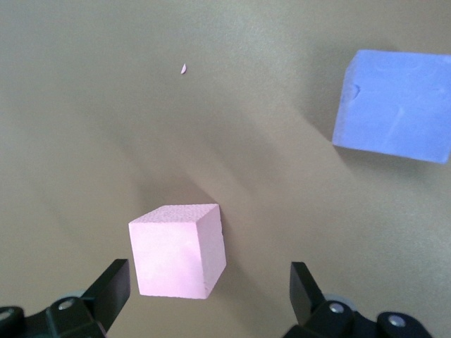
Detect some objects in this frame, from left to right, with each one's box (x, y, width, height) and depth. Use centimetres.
pink foam cube: [129, 204, 97, 95]; 21.0 cm
blue foam block: [333, 50, 118, 113]; 15.8 cm

